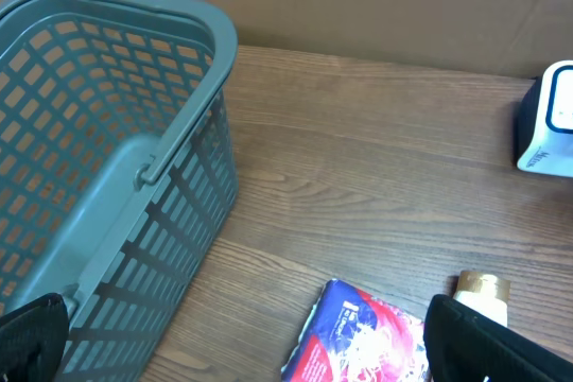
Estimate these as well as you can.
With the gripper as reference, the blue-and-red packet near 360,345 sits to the right.
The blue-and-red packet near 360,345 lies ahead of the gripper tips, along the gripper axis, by 7.3 in.
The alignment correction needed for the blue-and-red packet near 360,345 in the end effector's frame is 5.1 in right and 9.2 in down.
